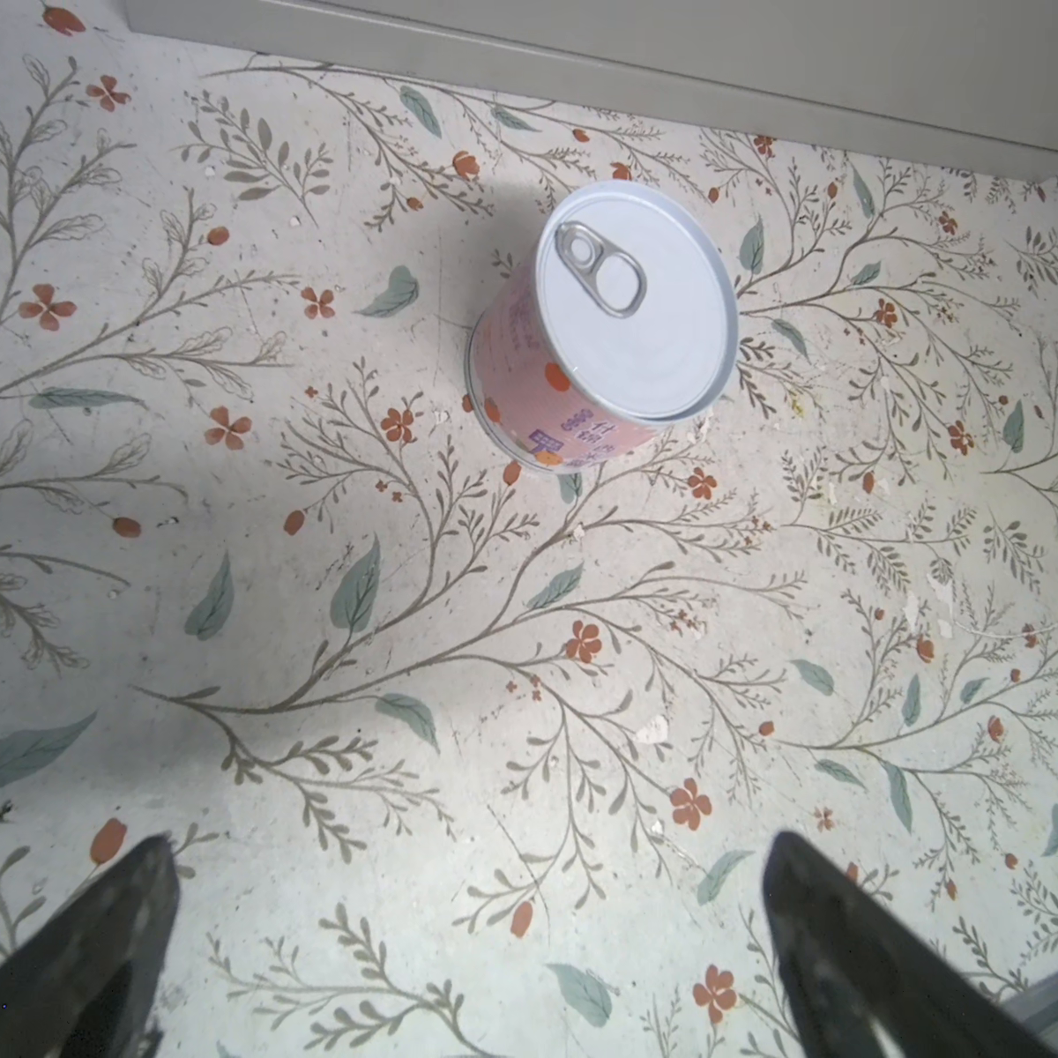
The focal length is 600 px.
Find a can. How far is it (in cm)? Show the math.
Position in the image: (604, 336)
Opposite edges: (512, 273), (707, 407)
Size in pixels = √((707 - 512)² + (407 - 273)²) = 237 px
Actual size ≈ 7.3 cm
Distance from the camera = focal length × actual size / size in pixels = 600 × 7.3 / 237 = 18.5 cm
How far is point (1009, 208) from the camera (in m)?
0.375
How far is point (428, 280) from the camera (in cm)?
23.1
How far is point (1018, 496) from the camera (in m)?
0.332
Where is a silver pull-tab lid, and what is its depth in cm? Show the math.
Position in the image: (586, 251)
Opposite edges: (558, 224), (640, 305)
Size in pixels = √((640 - 558)² + (305 - 224)²) = 115 px
Actual size ≈ 3.4 cm
Distance from the camera = focal length × actual size / size in pixels = 600 × 3.4 / 115 = 17.7 cm
